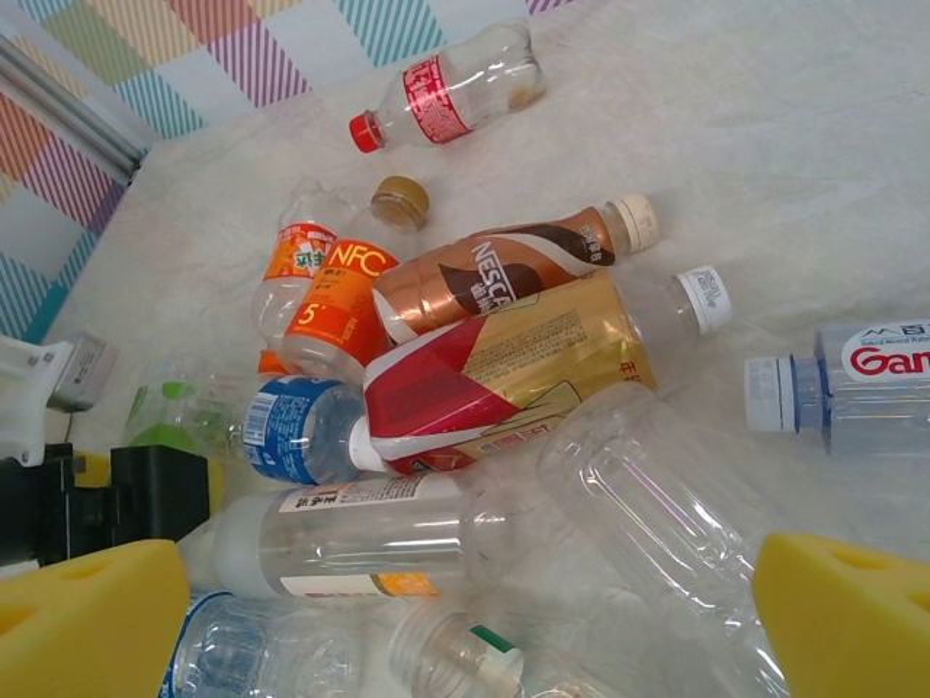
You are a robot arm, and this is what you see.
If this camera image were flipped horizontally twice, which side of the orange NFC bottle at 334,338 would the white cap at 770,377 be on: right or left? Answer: Right
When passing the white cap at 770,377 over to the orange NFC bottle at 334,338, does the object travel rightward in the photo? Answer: No
